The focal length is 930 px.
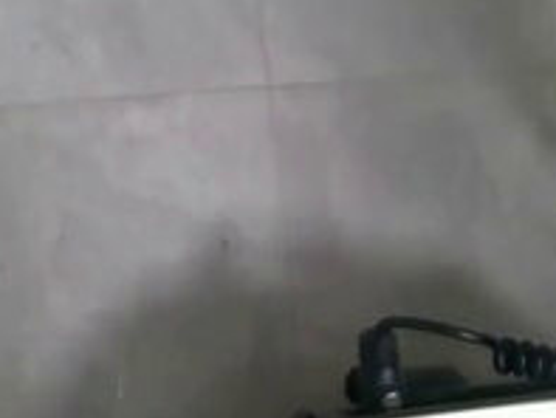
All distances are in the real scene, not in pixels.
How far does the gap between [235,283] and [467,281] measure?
196mm

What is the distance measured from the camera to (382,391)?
22.00 inches

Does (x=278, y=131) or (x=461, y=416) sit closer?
(x=461, y=416)

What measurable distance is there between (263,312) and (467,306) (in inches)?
6.75

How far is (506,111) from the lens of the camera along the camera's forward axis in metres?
0.83

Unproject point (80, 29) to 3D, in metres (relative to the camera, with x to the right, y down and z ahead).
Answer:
(-0.168, -0.151, 0.768)

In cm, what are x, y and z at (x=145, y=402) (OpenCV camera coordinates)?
(-10.9, 15.6, 73.9)

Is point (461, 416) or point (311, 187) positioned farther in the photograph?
point (311, 187)

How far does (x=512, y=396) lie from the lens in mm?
539

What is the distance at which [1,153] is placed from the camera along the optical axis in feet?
2.44

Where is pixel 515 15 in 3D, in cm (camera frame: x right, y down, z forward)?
(20.3, -16.9, 84.1)

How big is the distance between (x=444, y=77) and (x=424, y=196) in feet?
0.35

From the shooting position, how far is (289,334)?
76.8cm

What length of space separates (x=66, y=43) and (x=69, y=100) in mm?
49

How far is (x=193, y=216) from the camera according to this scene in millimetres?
766

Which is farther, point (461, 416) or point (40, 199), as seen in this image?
point (40, 199)

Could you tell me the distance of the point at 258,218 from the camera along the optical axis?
2.545 feet

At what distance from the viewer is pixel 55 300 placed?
0.74 m

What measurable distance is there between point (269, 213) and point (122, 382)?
7.25 inches

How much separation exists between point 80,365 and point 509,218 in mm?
381

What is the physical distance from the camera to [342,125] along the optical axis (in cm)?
79.9
